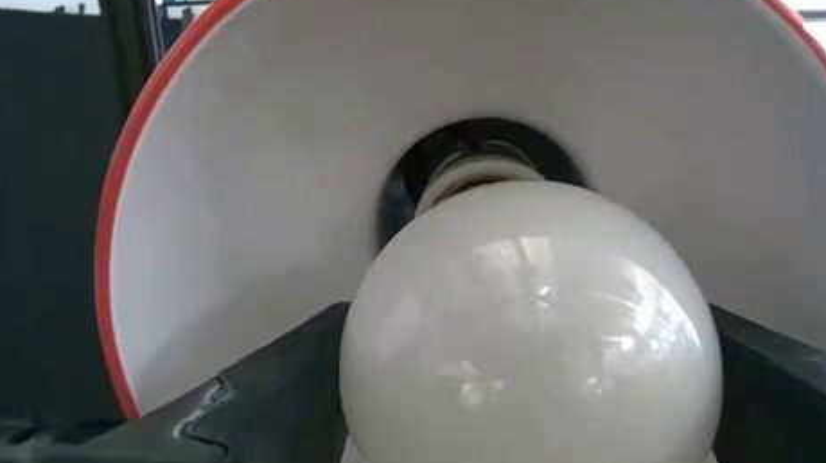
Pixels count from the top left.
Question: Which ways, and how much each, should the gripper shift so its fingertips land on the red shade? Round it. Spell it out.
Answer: Left one centimetre, up three centimetres, forward three centimetres.

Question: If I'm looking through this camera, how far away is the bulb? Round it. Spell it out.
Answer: Seven centimetres.

